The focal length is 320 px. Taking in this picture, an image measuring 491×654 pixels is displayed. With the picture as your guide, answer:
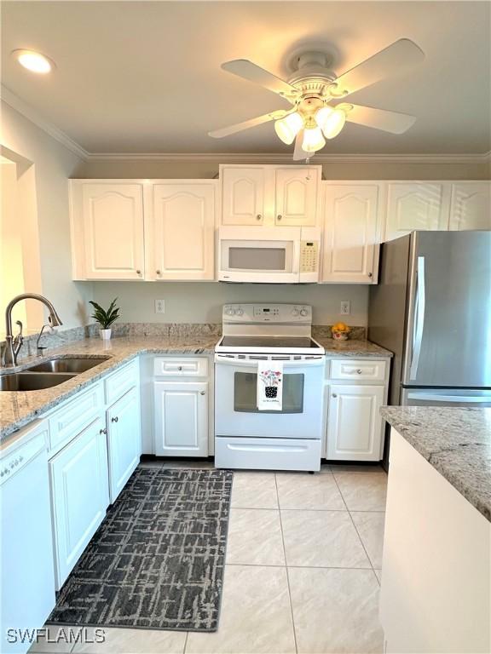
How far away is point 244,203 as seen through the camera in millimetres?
2459

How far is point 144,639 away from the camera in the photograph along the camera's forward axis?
1233mm

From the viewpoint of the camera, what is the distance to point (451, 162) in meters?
2.66

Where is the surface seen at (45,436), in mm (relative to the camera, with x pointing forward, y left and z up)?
(1215, 748, -410)

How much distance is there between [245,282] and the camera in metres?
2.44

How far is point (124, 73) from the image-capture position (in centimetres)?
164

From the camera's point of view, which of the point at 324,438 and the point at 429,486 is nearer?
the point at 429,486

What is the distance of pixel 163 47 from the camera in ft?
4.76

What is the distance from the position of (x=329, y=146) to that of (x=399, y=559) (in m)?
2.60

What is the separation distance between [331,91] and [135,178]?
1.86 m

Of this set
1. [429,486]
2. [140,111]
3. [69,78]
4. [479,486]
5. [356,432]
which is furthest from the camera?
[356,432]

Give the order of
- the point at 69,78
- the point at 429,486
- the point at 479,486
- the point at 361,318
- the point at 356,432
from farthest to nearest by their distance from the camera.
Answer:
the point at 361,318 → the point at 356,432 → the point at 69,78 → the point at 429,486 → the point at 479,486

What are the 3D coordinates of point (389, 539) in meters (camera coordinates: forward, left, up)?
(1.11, -0.49, -0.73)

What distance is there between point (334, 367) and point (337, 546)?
1.08m

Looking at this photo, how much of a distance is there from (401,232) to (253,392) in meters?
1.66

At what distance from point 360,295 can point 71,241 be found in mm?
2415

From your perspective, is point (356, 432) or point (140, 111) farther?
point (356, 432)

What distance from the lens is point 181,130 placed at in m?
2.25

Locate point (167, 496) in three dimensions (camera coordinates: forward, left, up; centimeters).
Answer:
(207, 50, -108)

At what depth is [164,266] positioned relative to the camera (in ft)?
8.42

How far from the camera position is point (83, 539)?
1516mm

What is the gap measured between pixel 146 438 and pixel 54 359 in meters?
0.88

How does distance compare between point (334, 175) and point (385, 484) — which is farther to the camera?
point (334, 175)
